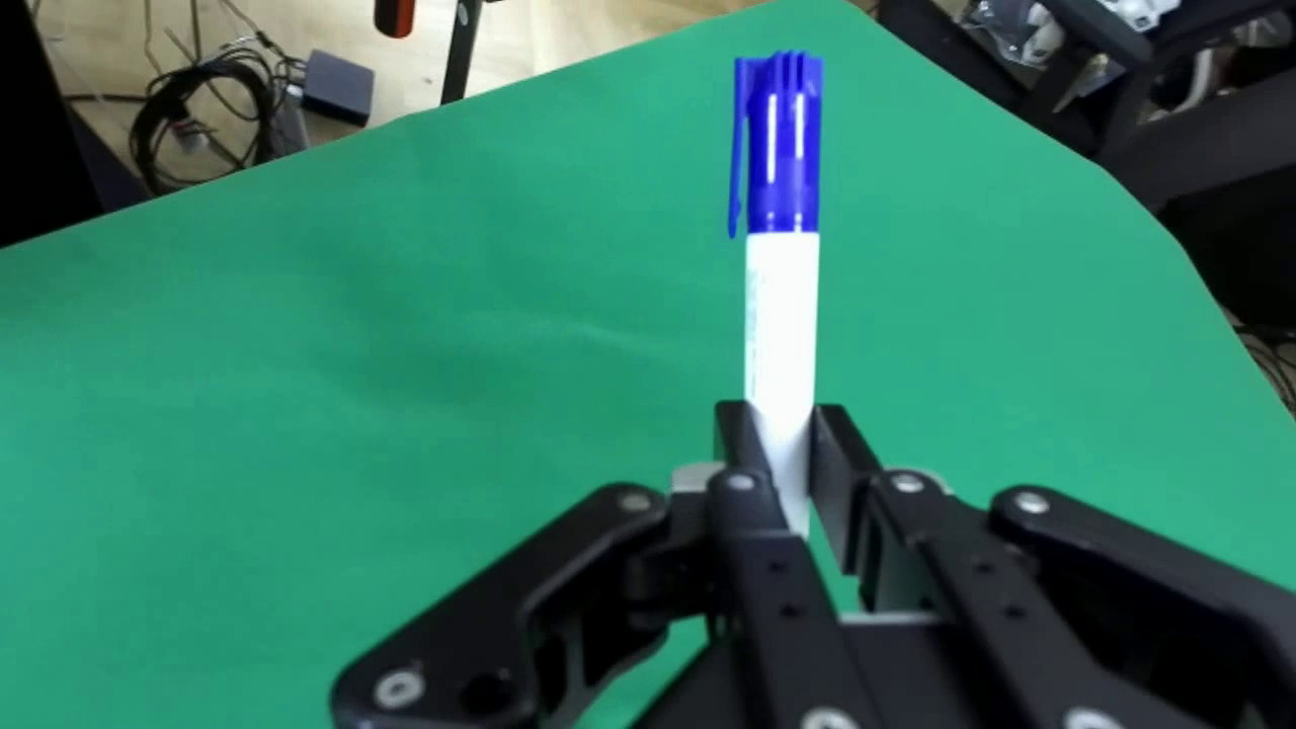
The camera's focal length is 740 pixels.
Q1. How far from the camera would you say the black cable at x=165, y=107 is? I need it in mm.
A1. 1208 mm

